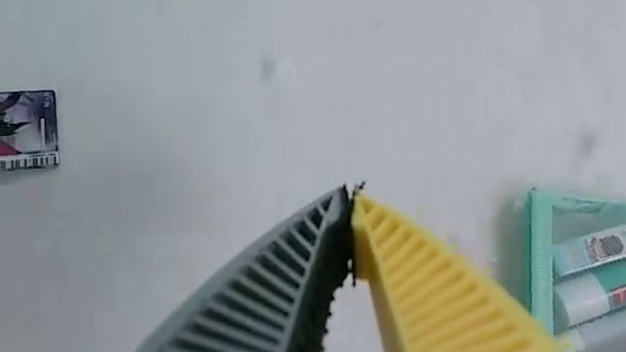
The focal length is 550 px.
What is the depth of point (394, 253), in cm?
10.7
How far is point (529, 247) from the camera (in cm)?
28.5
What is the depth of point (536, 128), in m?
0.307
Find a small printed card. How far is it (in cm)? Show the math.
Location: (27, 130)
Edges: (29, 90), (29, 168)
Apparent size = 168 - 90 = 78 px
True size ≈ 4.9 cm
Distance = focal length · true size / apparent size = 550 · 4.9 / 78 = 34.6 cm
